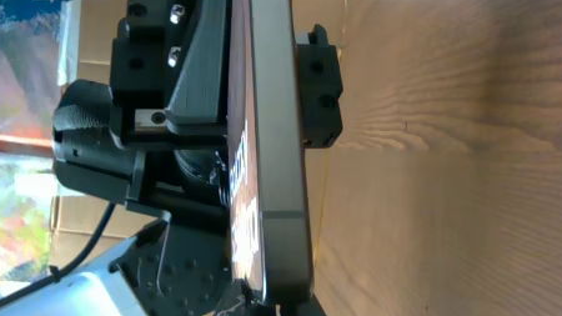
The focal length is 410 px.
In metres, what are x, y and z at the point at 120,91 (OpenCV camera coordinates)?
(-0.066, -0.027, 0.163)

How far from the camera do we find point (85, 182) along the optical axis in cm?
24.4

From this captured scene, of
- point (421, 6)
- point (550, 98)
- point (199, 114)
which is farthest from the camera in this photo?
point (421, 6)

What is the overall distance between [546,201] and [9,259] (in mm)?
1007

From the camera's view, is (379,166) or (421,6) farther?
(379,166)

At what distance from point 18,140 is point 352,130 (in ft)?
2.346

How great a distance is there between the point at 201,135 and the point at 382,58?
46.8 centimetres

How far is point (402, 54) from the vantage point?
499 mm

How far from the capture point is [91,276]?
0.791 feet

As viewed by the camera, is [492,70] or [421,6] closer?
[492,70]

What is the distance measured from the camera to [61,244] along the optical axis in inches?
34.16

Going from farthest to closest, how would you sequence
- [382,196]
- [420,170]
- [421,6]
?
1. [382,196]
2. [421,6]
3. [420,170]

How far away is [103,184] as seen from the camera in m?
0.244

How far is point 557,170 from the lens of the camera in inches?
8.85

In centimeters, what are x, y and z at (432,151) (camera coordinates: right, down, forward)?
(13.9, -0.6, 38.2)

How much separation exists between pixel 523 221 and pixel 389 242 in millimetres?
230

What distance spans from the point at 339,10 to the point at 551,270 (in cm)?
76.5

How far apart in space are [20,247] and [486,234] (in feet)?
3.085

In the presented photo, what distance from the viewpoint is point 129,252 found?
0.793ft

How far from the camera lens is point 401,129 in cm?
47.2

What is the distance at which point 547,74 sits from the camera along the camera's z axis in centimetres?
24.2

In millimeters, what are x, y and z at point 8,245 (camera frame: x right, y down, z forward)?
(-612, 196, 864)

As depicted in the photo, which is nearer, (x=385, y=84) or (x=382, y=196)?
(x=382, y=196)
